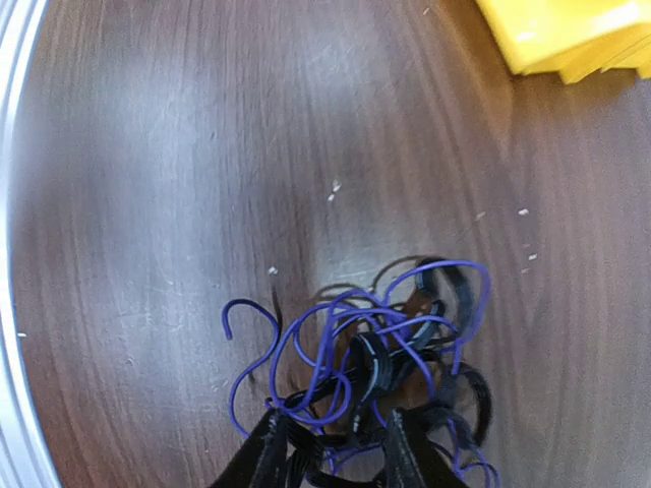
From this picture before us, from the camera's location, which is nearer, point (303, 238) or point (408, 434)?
point (408, 434)

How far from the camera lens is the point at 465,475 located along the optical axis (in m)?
0.138

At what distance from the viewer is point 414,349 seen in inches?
5.31

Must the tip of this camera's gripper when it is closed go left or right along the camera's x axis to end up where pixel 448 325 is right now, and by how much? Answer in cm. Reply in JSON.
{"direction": "right", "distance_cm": 5.0}

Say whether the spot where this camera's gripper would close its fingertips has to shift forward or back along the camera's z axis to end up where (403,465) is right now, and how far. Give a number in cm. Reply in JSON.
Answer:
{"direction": "back", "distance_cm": 2.1}

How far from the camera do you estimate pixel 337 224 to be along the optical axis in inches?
5.63

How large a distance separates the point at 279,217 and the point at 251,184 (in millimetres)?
18

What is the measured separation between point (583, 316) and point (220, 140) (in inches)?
7.89

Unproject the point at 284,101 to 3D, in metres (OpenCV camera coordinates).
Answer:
(-0.021, -0.063, 0.145)

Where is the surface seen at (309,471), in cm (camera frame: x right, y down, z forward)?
(-0.9, 9.7, 12.3)

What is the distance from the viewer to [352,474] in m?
0.135

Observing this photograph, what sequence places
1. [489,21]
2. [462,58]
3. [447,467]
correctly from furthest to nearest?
[462,58] → [489,21] → [447,467]

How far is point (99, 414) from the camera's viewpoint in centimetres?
13.2

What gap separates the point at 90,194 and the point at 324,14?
147 mm

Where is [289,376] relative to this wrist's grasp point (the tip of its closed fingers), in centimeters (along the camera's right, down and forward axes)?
(-1.9, 0.3, 4.6)

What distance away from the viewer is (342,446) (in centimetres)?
13.0

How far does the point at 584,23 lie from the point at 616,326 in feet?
0.522

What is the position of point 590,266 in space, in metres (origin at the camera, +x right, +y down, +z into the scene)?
(0.138, 0.013, 0.147)

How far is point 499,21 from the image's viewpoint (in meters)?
0.123

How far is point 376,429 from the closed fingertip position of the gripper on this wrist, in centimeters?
5.3

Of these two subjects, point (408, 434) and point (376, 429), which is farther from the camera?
point (376, 429)

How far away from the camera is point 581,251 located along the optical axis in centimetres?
14.7

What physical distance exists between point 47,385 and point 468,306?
220mm

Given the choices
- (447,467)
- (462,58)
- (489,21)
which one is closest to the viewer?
(447,467)

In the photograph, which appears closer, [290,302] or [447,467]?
[447,467]

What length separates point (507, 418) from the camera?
0.141 meters

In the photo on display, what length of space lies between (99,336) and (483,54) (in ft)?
0.787
